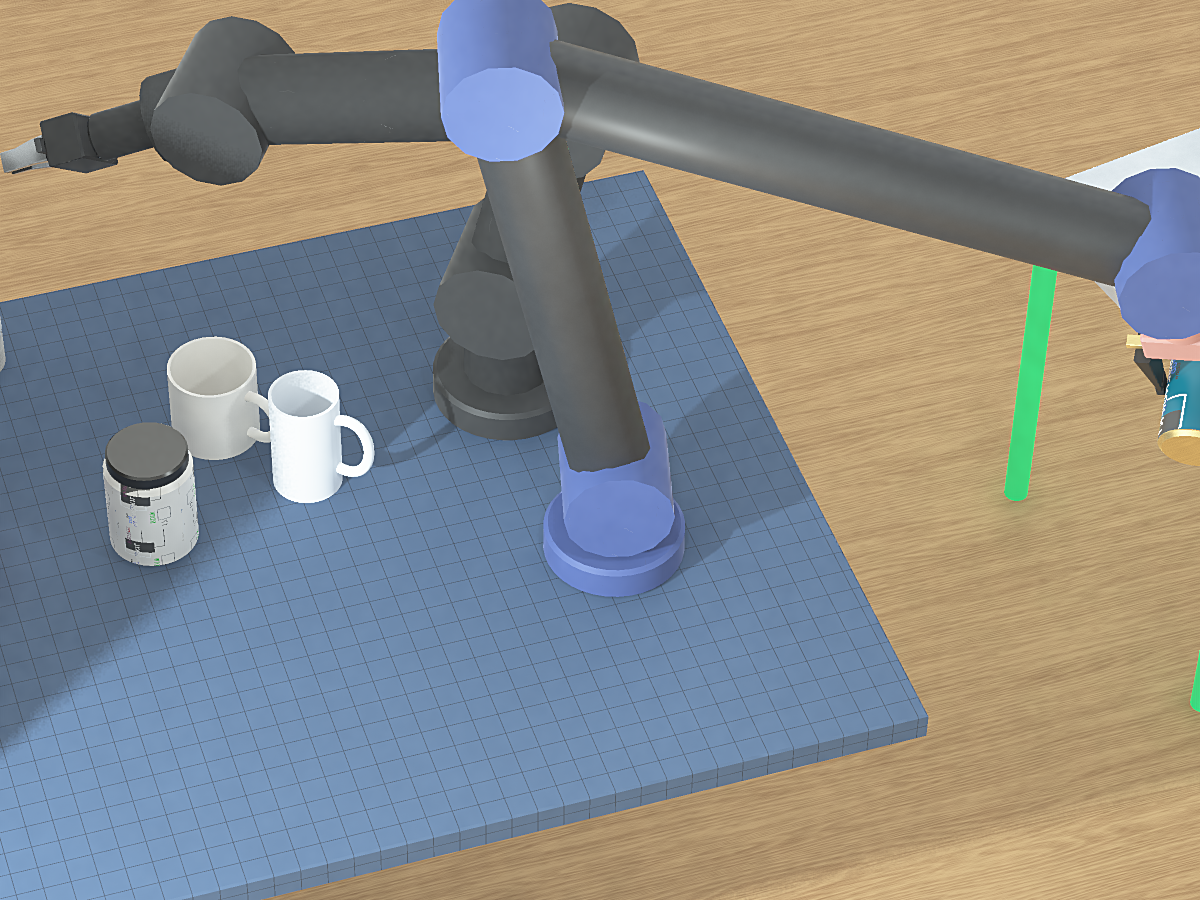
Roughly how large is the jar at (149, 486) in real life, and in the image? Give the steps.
Real span ≈ 13.1 cm
Opposite edges: (143, 423), (157, 564)
Apparent span = √((157 − 143)² + (564 − 423)²) = 142 px
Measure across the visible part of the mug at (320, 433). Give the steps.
Real span ≈ 12.0 cm
Opposite edges: (317, 372), (325, 498)
Apparent span = √((325 − 317)² + (498 − 372)²) = 126 px
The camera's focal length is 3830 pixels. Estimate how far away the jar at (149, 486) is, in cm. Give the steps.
Distance = focal length × real span / apparent span = 3830 × 13.1 / 142 = 353.3 cm
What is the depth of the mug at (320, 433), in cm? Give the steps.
Distance = focal length × real span / apparent span = 3830 × 12.0 / 126 = 364.8 cm
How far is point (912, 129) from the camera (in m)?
5.04
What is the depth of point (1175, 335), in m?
3.25
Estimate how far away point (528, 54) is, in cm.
310.6
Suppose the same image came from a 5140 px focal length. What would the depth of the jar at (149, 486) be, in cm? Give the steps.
Distance = focal length × real span / apparent span = 5140 × 13.1 / 142 = 474.2 cm
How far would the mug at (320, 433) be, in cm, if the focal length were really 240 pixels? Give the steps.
Distance = focal length × real span / apparent span = 240 × 12.0 / 126 = 22.9 cm
